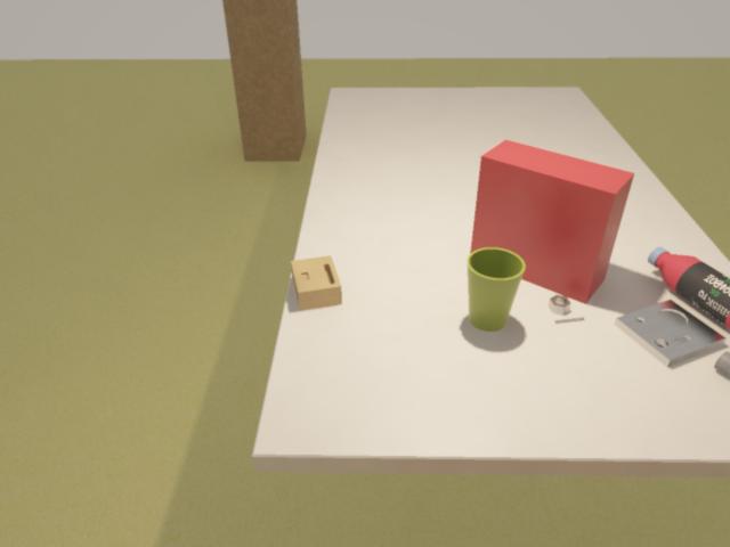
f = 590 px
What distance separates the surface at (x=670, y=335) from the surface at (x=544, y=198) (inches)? 9.5
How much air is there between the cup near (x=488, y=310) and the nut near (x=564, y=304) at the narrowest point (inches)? 2.6
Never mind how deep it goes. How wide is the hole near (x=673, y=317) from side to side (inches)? 1.5
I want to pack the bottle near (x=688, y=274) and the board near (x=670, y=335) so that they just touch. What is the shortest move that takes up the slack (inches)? 0.7
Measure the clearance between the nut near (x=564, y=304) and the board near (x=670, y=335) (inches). 2.4
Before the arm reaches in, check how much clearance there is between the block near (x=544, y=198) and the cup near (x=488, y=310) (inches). 3.1
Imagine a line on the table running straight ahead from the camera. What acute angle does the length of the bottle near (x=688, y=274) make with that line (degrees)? 24
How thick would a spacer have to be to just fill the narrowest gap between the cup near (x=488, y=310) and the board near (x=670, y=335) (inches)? 5.6
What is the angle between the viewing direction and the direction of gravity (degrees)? 55
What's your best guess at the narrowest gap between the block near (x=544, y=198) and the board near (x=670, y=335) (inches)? 2.0
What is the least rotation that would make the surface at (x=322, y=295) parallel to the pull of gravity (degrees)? 1
